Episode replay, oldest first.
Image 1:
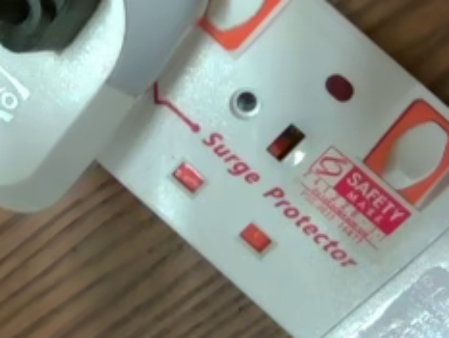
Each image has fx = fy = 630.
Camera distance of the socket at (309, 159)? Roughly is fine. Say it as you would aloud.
One hundred fifty-three millimetres
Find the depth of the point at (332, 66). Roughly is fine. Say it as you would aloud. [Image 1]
One hundred fifty-one millimetres
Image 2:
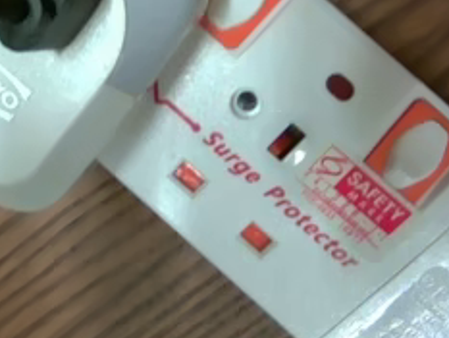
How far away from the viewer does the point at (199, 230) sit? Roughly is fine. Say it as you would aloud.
One hundred fifty-nine millimetres
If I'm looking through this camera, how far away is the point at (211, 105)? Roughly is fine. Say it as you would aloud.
One hundred fifty-two millimetres
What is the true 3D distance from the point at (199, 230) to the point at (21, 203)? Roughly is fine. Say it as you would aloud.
Forty-eight millimetres
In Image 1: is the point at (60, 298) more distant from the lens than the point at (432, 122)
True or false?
True
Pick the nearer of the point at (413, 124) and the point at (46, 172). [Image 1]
The point at (46, 172)
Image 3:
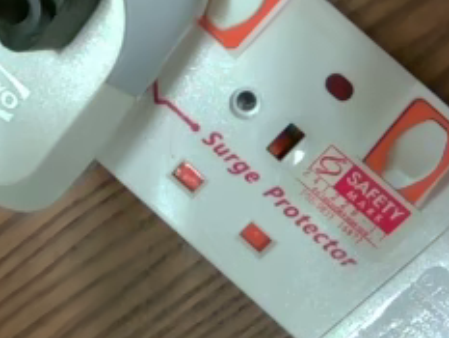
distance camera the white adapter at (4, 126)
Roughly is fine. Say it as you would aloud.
One hundred twenty-one millimetres
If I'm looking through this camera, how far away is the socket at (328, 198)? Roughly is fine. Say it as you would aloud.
One hundred fifty-four millimetres
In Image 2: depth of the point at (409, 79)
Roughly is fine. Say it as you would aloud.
One hundred fifty-four millimetres
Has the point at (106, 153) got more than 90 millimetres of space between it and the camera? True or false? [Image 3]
True
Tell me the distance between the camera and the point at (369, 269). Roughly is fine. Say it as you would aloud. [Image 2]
One hundred fifty-seven millimetres
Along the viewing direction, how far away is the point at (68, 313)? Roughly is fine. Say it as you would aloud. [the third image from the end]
One hundred ninety-five millimetres
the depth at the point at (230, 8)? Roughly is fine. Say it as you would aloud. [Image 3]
One hundred forty-eight millimetres
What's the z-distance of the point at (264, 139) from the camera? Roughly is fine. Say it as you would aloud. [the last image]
One hundred fifty-three millimetres
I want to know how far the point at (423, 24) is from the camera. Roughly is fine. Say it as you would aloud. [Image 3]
One hundred seventy-one millimetres
